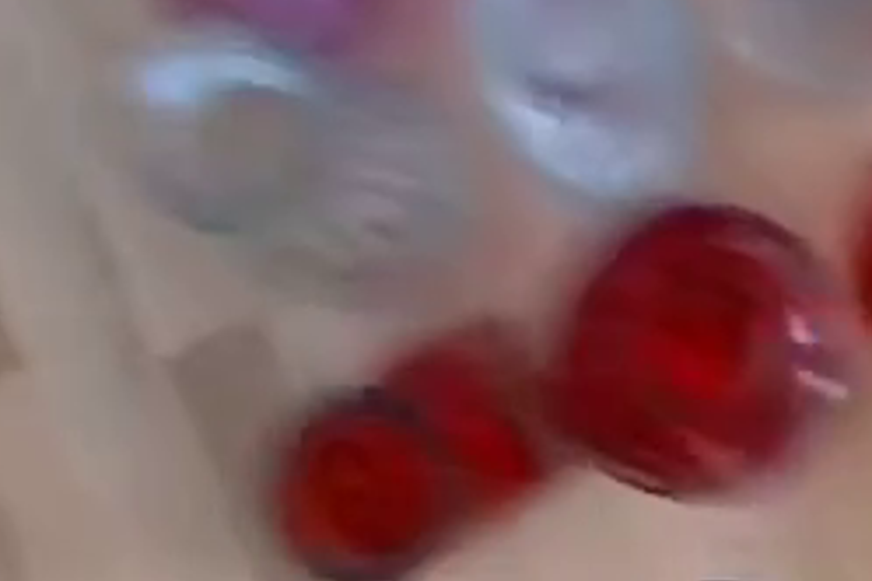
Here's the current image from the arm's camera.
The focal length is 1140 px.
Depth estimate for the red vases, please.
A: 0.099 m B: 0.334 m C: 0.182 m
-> C: 0.182 m
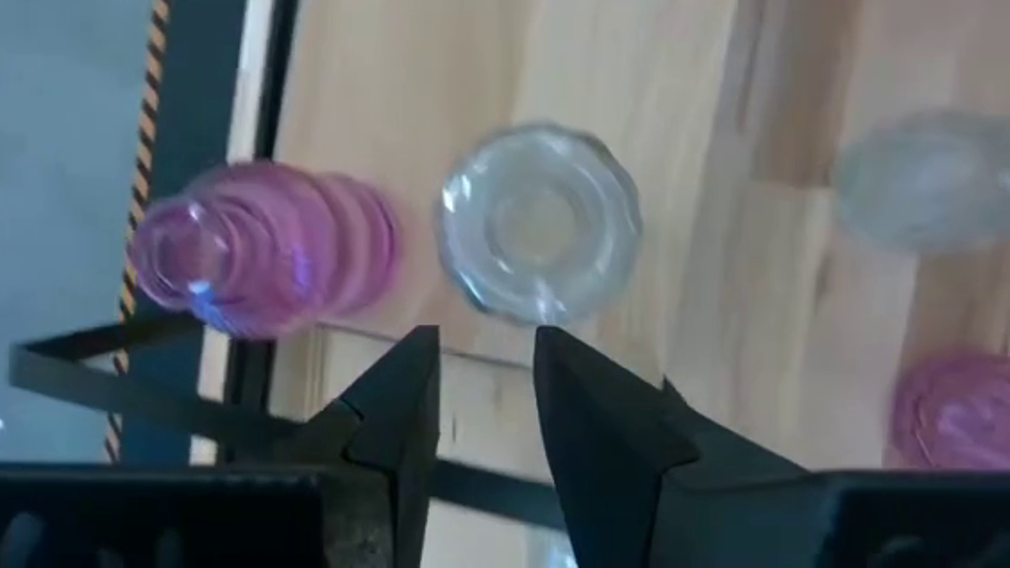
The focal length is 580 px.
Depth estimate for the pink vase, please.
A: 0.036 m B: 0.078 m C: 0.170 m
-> C: 0.170 m
